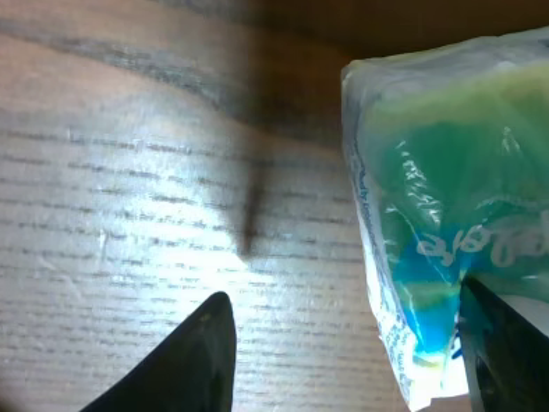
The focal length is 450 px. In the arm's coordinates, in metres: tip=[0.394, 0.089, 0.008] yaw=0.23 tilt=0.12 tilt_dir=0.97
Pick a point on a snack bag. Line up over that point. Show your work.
Snack bag: pixel (509, 128)
Going straight down, the gripper lands at: (326, 274)
Error right in the picture ≈ 0.029 m
Error up in the picture ≈ 0.045 m
Picture right, in the arm's axes = (cos(yaw), sin(yaw)) = (cos(0.23), sin(0.23)) = (0.974, 0.228)
Picture up, in the arm's axes = (-sin(yaw), cos(yaw)) = (-0.228, 0.974)
Move = error right × picture right + error up × picture up = 0.029 × (0.974, 0.228) + 0.045 × (-0.228, 0.974) = (0.018, 0.050) m
Target = tip + move = (0.394, 0.089) + (0.018, 0.050) = (0.412, 0.139) m
Distance to move = √(0.018² + 0.050²) = 0.053 m
Lined up before moving (within 0.02 m)? 0.053 ≥ 0.02, so no
